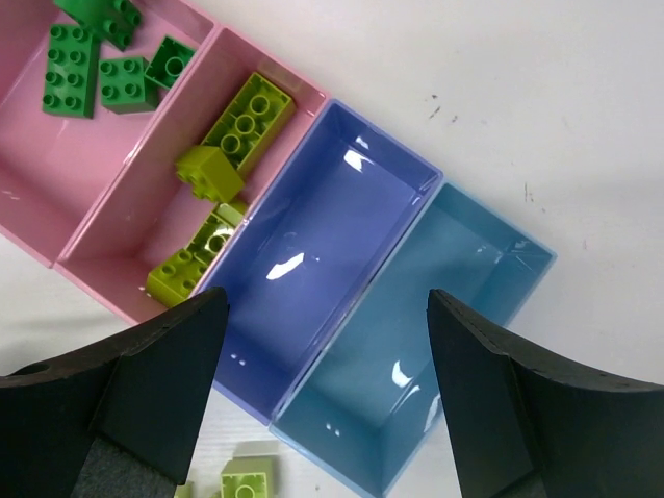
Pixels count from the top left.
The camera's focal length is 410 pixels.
[request] How far off is the light blue bin at x=386, y=322 from whoever took this picture? Reply in plain English.
[reply] Along the camera's viewing axis, the light blue bin at x=386, y=322 is 11.3 inches out.
[request] How far off is the periwinkle bin at x=311, y=260 from whoever took this picture? Reply in plain English.
[reply] Along the camera's viewing axis, the periwinkle bin at x=311, y=260 is 11.4 inches out.
[request] How far off is the point at x=15, y=264 from whoever took this picture? Reply in plain English.
[reply] Along the camera's viewing axis, the point at x=15, y=264 is 12.0 inches out.
[request] How far off is the point at x=307, y=302 from whoever took this picture? Reply in plain English.
[reply] Along the camera's viewing axis, the point at x=307, y=302 is 11.4 inches out.
[request] How far off is the point at x=380, y=40 from whoever took this picture? Reply in plain English.
[reply] Along the camera's viewing axis, the point at x=380, y=40 is 11.4 inches out.
[request] How far off is the point at x=226, y=176 from whoever took this picture? Reply in plain English.
[reply] Along the camera's viewing axis, the point at x=226, y=176 is 10.2 inches out.
[request] How far does the camera sit from the point at x=115, y=375? Reply in plain English.
[reply] The distance from the camera to the point at x=115, y=375 is 3.1 inches.
